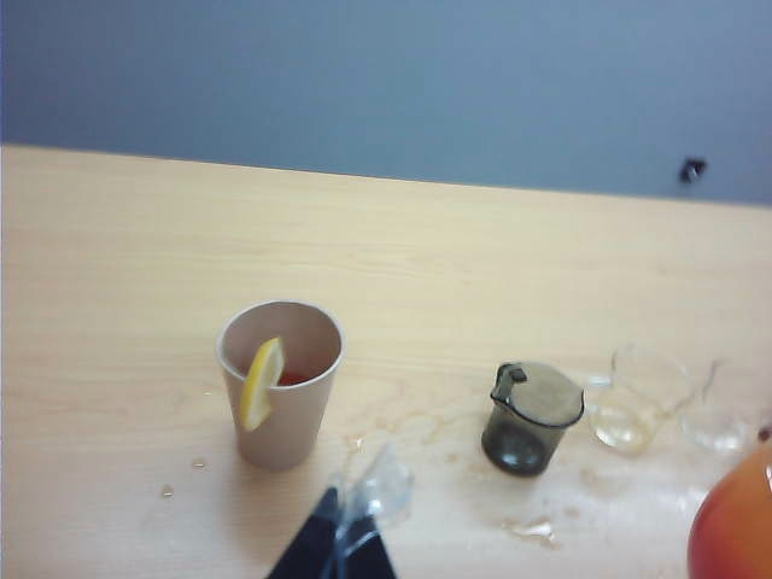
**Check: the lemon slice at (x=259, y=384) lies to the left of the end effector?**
yes

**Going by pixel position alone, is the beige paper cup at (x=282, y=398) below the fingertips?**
no

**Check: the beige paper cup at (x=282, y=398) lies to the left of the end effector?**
yes

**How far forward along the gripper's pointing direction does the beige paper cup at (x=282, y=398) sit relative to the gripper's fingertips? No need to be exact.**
17 cm

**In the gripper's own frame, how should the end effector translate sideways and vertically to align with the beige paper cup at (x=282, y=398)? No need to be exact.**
6 cm to the left, 12 cm down

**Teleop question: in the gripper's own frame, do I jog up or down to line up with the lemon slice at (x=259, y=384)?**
down

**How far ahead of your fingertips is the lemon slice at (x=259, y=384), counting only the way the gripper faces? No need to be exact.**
16 cm

